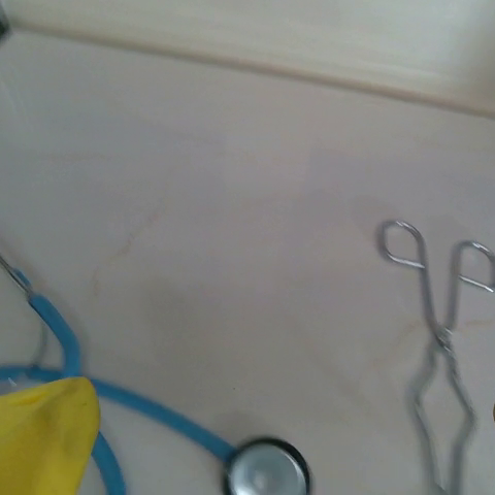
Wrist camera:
Were the steel scissor-like forceps at (439, 330) swapped with the blue-tubed stethoscope at (62, 340), would the steel scissor-like forceps at (439, 330) move toward the right side of the frame?
[a] no
[b] yes
Answer: [a] no
After turning the image a quarter turn counterclockwise, would the steel scissor-like forceps at (439, 330) sit above or below the blue-tubed stethoscope at (62, 340)?
[a] below
[b] above
Answer: [b] above
